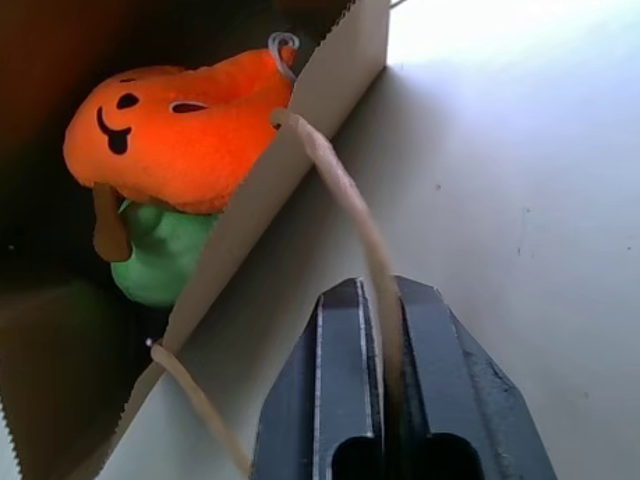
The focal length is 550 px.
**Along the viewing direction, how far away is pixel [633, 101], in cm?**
Approx. 16.1cm.

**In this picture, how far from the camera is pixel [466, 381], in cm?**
Approx. 6.6cm.

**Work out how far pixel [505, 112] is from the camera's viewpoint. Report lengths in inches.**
Approx. 7.4in.

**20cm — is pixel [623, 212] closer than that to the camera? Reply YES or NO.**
YES.

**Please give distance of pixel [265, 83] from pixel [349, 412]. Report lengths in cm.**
Approx. 17.1cm.

